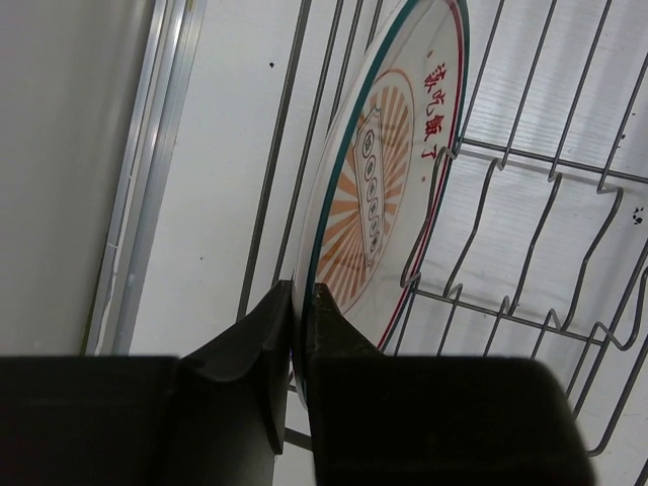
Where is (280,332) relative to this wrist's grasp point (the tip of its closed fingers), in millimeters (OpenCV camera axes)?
(-4, 6, -45)

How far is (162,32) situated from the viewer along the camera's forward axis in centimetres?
33.2

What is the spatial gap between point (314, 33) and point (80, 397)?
31.3 cm

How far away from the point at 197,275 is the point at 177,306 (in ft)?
0.119

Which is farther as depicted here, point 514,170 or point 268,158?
point 268,158

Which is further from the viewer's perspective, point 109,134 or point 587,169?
point 109,134

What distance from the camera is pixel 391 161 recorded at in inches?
7.03

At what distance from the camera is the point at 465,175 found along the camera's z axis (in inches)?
11.34

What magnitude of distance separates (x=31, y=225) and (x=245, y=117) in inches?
7.57

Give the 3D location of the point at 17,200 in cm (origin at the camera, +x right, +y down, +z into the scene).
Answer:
(-22.5, -3.5, 29.7)

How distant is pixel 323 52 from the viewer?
0.295 metres

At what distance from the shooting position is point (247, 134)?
317 millimetres

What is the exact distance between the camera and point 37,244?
329 millimetres

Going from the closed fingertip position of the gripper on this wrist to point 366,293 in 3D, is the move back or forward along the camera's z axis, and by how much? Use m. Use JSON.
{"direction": "forward", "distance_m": 0.050}

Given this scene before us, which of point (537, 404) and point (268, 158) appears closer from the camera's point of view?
point (537, 404)

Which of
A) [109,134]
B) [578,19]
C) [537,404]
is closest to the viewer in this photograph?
[537,404]

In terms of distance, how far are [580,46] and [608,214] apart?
114 mm

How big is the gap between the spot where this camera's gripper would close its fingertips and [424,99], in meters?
0.109

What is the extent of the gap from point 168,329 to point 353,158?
281mm

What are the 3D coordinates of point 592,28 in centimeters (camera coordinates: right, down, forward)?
(18.1, -14.3, 25.8)

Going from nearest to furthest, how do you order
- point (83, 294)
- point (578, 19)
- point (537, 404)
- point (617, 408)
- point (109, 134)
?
point (537, 404)
point (578, 19)
point (617, 408)
point (109, 134)
point (83, 294)

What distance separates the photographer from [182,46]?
1.064ft

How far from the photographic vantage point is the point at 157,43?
33.5cm

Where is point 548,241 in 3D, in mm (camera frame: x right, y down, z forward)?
(167, -4, 284)

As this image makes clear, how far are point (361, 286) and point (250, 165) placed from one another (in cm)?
17.1

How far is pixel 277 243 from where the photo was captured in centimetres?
32.7

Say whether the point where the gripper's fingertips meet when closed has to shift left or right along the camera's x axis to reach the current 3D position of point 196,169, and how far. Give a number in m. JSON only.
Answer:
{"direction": "left", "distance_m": 0.094}
